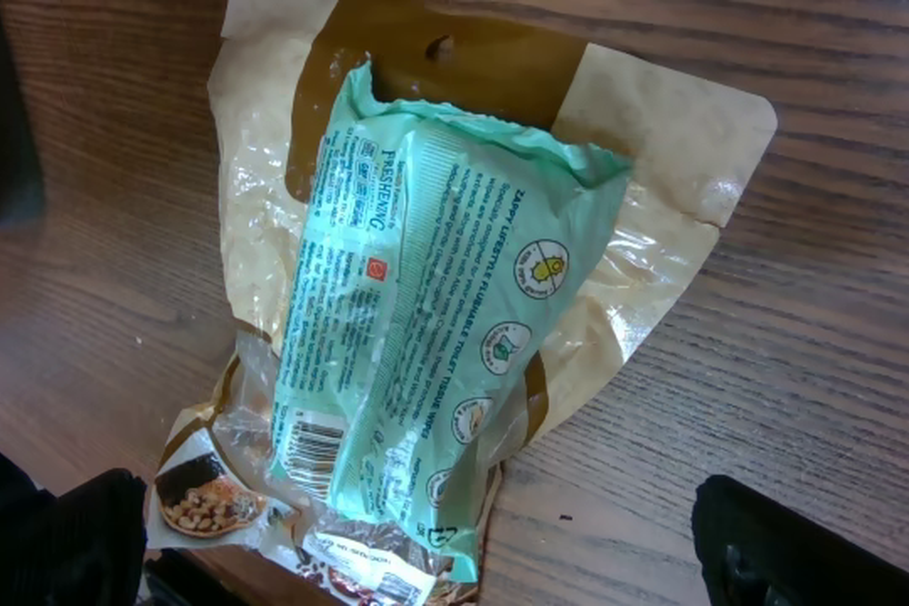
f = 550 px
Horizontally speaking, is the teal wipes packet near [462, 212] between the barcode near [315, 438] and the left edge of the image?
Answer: No.
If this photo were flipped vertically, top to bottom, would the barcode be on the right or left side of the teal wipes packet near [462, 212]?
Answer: Left.
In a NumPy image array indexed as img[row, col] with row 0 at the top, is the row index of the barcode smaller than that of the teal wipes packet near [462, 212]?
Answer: No.
